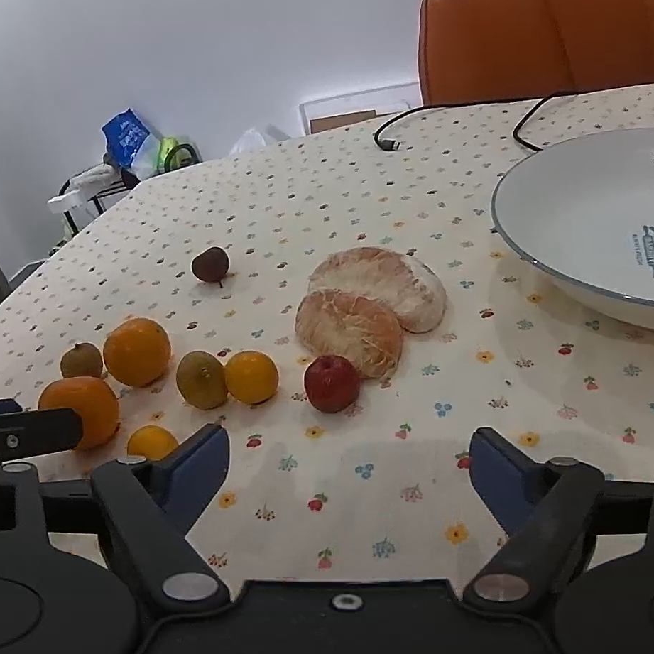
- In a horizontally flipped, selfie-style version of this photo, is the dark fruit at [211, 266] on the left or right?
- right
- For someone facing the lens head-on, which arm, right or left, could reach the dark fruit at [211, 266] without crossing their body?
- right
